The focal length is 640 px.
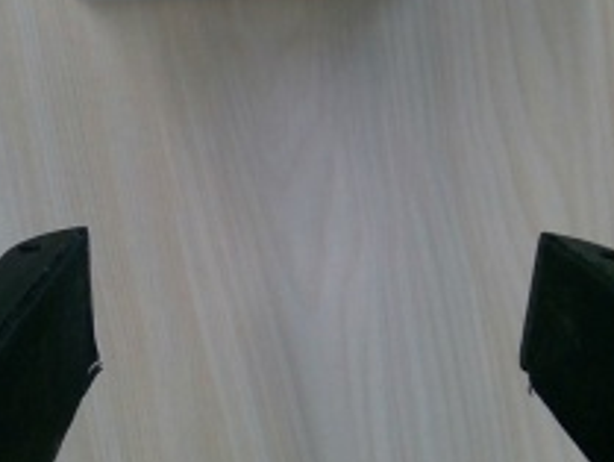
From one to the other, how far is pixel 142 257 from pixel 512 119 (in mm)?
181

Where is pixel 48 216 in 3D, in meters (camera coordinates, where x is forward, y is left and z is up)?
(0.249, 0.104, 0.006)

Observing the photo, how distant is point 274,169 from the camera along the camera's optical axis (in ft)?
0.903

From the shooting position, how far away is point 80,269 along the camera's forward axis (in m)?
0.092

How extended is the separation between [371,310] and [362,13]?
0.433ft

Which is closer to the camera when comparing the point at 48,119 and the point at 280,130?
the point at 48,119

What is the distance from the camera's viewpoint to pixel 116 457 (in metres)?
0.268

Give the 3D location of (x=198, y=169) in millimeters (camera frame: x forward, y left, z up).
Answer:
(265, 46, 26)

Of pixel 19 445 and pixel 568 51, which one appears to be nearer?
pixel 19 445

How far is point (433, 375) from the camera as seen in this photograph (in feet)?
1.016

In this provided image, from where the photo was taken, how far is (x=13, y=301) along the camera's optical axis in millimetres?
73

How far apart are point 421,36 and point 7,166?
18.5 cm

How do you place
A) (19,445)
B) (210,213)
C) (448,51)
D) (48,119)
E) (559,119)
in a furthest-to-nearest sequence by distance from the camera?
(559,119) > (448,51) > (210,213) > (48,119) > (19,445)

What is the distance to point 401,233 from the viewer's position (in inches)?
11.68

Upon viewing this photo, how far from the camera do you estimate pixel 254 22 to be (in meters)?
0.266

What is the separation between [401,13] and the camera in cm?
28.4

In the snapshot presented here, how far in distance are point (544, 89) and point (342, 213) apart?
0.376 ft

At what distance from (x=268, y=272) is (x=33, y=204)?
102 mm

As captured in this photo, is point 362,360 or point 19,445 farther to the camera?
point 362,360

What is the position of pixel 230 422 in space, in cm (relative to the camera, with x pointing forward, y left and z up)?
(28.2, 3.4, -8.4)

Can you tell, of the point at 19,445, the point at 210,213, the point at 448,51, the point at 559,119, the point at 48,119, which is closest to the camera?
the point at 19,445

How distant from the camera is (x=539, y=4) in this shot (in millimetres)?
304

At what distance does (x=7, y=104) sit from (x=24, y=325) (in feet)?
0.648
